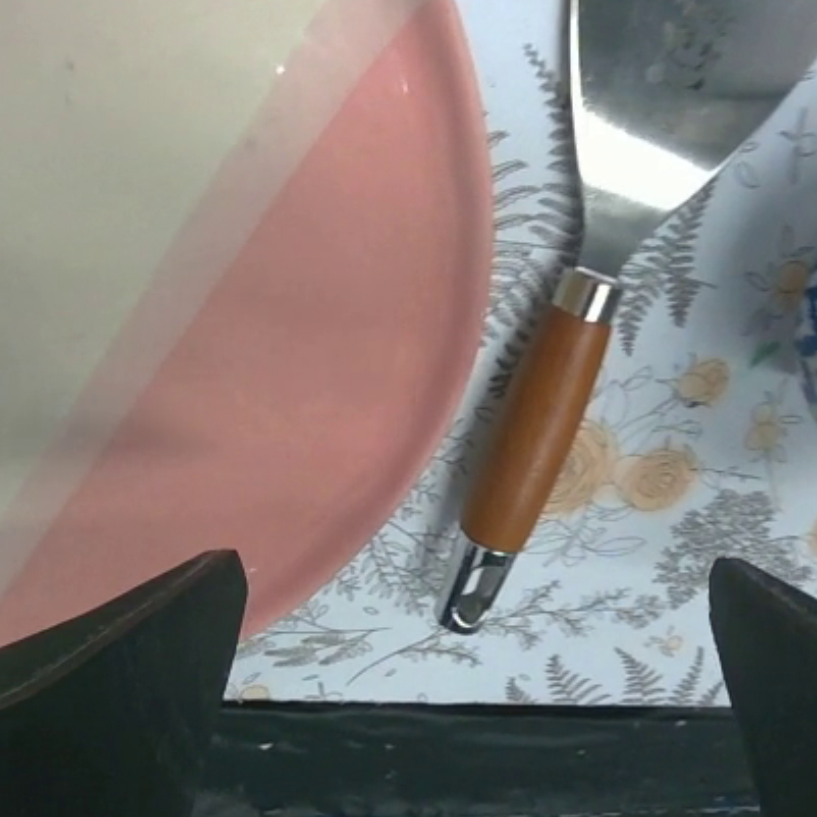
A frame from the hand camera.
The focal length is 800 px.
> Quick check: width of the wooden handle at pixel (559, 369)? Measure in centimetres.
2.3
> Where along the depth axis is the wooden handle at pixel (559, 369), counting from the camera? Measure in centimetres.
23.0
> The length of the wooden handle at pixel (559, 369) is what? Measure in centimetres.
7.5
